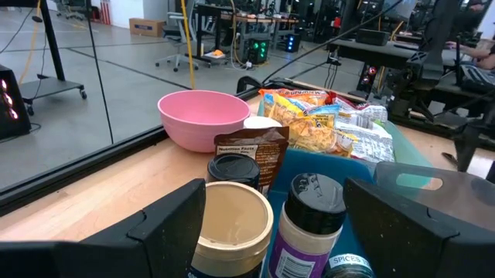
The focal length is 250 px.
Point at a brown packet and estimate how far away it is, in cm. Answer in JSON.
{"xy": [261, 143], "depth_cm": 24.9}
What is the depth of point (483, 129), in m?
0.418
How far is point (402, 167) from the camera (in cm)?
31.4
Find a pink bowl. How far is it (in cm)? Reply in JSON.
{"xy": [203, 114], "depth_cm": 47.5}
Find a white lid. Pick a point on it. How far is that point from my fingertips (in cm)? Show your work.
Where the fingertips would meet: at (272, 185), depth ≈ 11.0 cm
White lid: at (251, 120), depth ≈ 28.9 cm
Forward = object depth − fingertip depth = 28.9 − 11.0 = 17.9 cm
Right of the fingertips ≈ -0.8 cm
Down from the fingertips ≈ -4.3 cm
Distance = √(forward² + right² + down²) = √(17.9² + (-0.8)² + (-4.3)²) = 18.4 cm
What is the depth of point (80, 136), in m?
2.048
